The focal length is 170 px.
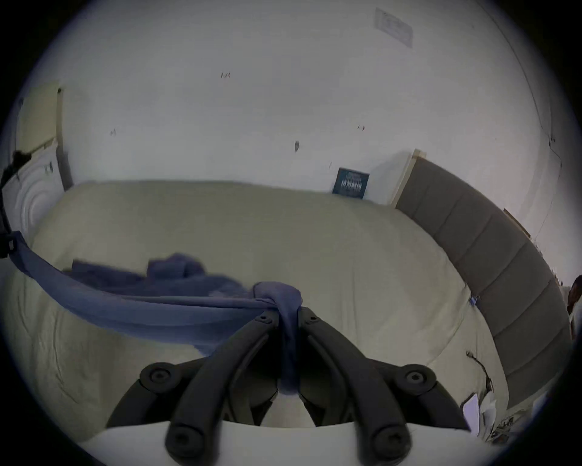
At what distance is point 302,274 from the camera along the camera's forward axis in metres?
0.358

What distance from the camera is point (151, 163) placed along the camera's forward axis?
0.617 m

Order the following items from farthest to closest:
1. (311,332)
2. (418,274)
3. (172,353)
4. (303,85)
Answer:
1. (303,85)
2. (418,274)
3. (172,353)
4. (311,332)

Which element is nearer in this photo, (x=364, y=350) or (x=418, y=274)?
(x=364, y=350)

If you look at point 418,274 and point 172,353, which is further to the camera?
point 418,274

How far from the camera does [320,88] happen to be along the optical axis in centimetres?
53.0

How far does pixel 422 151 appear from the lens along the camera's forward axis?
0.649m

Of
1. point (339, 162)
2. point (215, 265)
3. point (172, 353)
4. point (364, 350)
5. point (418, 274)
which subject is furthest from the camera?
point (339, 162)

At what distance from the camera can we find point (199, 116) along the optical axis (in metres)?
0.545

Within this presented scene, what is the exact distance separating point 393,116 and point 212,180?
2.925 feet

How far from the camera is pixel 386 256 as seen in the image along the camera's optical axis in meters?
0.449

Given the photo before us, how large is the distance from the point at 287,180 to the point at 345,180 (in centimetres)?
28.6

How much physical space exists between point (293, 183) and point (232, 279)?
1.930 feet

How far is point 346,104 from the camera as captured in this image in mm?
575

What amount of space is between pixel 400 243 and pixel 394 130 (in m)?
0.561

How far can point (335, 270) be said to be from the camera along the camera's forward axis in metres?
0.383

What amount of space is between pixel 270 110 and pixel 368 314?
29.42 inches

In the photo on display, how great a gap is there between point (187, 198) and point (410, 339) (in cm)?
74.9

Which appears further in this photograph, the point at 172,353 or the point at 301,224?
the point at 301,224

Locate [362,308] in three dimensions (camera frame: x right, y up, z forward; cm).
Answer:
(14.4, -15.0, 30.6)

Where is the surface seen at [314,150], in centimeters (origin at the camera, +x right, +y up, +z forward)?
(10.4, 36.6, 69.8)

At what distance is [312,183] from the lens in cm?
79.8

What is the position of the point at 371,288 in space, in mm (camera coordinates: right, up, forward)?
(181, -124, 349)
